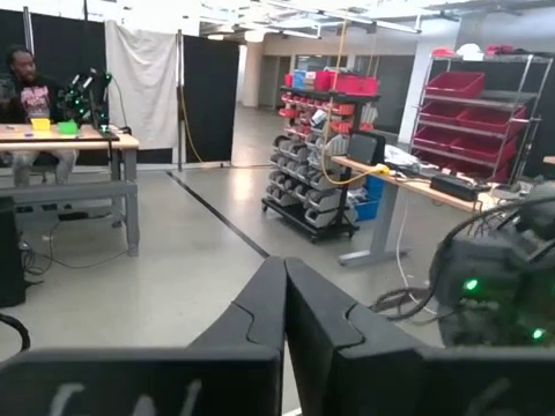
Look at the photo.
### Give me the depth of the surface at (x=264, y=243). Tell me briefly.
The surface at (x=264, y=243) sits 3.19 m from the camera.

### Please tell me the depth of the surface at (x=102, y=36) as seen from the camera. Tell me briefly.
The scene depth at the surface at (x=102, y=36) is 3.89 m.

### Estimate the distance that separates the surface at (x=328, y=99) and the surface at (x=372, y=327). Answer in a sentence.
As the crow flies, the surface at (x=328, y=99) to the surface at (x=372, y=327) is 3.05 m.

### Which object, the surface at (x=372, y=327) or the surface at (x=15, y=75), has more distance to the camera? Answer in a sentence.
Of the surface at (x=372, y=327) and the surface at (x=15, y=75), the one farther from the camera is the surface at (x=15, y=75).

